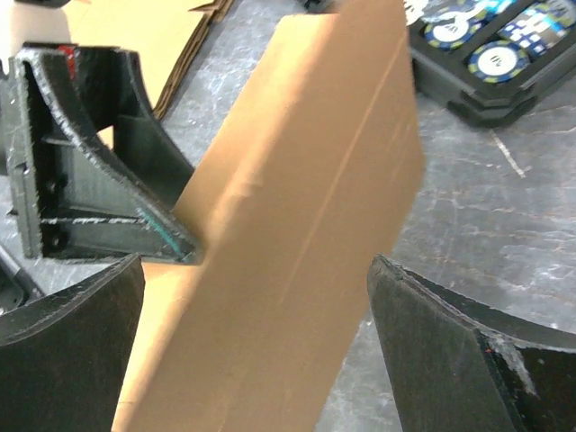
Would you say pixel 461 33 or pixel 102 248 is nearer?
pixel 102 248

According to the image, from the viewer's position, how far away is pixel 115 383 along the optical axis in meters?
0.12

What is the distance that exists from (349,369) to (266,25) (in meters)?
0.43

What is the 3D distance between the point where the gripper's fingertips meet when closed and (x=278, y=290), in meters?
0.10

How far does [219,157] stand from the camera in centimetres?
21.8

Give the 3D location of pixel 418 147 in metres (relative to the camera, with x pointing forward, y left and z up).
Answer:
(0.339, -0.110, 0.059)

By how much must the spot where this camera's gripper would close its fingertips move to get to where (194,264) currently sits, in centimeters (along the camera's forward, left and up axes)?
(5.0, 3.6, -0.8)

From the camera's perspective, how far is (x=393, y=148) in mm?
303

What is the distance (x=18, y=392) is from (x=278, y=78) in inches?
7.36

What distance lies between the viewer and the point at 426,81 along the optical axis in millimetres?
366

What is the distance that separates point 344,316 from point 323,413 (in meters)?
0.09

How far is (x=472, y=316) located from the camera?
89 mm

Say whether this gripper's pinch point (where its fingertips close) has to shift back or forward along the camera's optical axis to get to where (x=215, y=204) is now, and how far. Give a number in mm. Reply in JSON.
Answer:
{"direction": "forward", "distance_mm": 54}

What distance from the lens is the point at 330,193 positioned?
255mm

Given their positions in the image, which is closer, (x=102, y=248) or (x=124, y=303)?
(x=124, y=303)

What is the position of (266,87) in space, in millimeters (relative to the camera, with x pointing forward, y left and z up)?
(217, 12, 72)

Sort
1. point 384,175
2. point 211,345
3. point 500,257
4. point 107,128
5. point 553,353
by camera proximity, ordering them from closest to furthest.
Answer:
point 553,353, point 211,345, point 107,128, point 384,175, point 500,257

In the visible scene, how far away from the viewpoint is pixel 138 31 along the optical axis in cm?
58.4

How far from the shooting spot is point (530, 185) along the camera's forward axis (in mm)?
339

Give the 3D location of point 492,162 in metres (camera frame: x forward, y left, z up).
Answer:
(0.355, -0.180, 0.047)

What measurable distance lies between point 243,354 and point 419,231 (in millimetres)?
200

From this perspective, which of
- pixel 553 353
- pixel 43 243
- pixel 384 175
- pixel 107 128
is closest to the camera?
pixel 553 353

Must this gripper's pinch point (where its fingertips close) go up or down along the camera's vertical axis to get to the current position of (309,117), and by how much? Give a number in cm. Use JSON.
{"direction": "up", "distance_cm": 7.2}

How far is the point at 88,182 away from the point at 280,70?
0.12m

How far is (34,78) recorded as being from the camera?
157 mm

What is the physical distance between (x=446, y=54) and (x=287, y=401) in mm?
313

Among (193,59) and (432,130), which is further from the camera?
(193,59)
